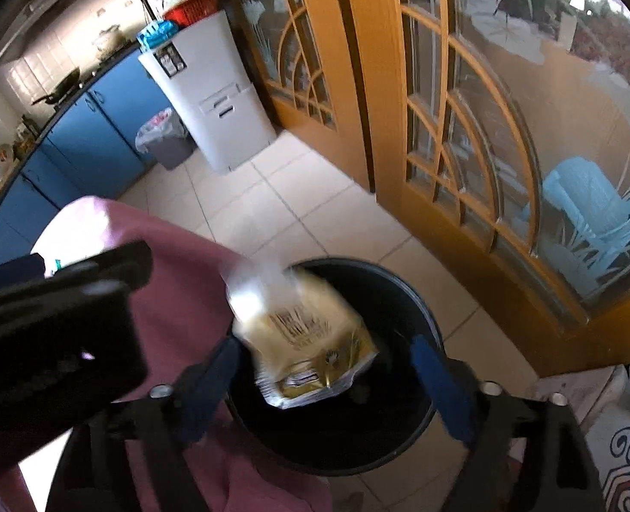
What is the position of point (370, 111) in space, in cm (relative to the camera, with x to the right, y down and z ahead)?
(13.0, -34.7, 55.7)

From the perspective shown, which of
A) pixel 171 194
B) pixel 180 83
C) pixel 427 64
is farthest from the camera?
pixel 171 194

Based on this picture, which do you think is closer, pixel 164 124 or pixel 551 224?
pixel 551 224

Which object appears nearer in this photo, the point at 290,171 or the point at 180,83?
the point at 180,83

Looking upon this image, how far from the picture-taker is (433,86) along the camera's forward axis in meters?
0.36

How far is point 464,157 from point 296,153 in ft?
2.69

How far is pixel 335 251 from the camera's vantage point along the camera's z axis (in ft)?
2.69

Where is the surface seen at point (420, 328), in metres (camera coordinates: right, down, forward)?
(0.105, 0.072, 0.243)

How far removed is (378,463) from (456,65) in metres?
0.52

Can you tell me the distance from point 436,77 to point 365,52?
170 millimetres

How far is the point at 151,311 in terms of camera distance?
0.631 ft

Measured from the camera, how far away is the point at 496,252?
47.2cm

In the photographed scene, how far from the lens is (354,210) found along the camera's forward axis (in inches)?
34.56

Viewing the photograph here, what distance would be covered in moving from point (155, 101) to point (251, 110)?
74.6 cm

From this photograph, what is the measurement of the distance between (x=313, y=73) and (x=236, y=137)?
537mm

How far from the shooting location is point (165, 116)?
118.9cm

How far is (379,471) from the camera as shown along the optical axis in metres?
0.49

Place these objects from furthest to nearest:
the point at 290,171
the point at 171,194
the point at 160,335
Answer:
the point at 171,194
the point at 290,171
the point at 160,335

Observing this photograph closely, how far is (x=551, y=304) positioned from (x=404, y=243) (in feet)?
1.56

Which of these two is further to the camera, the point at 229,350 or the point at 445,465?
the point at 445,465

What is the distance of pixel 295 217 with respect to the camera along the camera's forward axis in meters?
0.93

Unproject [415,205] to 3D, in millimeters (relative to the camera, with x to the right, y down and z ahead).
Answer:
(264, -136, 652)

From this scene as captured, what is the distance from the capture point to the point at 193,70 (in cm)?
73.1
